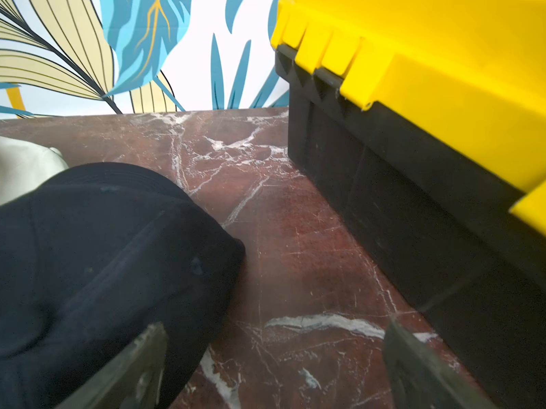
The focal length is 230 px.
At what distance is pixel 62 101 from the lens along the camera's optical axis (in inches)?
15.36

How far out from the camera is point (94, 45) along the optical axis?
13.51 inches

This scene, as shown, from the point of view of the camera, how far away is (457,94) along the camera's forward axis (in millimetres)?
97

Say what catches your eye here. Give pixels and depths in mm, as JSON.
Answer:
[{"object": "navy cap", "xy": [75, 266], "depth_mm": 96}, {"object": "yellow toolbox", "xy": [448, 106], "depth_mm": 100}]

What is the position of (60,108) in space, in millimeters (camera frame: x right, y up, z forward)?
(-370, 155, 398)

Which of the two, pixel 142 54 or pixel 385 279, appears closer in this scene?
pixel 385 279

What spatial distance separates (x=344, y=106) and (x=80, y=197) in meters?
0.160

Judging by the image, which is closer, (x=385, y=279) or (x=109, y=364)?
(x=109, y=364)

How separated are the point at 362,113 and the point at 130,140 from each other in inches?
12.83

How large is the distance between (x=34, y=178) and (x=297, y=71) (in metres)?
0.287

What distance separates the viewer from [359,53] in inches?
5.20

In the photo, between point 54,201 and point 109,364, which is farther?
point 54,201

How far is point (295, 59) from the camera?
6.86 inches

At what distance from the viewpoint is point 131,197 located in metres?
0.115

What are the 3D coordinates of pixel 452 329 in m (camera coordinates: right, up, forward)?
(0.122, -0.079, 0.156)

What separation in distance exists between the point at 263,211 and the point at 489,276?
0.183m

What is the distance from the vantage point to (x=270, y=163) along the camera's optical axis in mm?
303

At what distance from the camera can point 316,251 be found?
0.222 meters
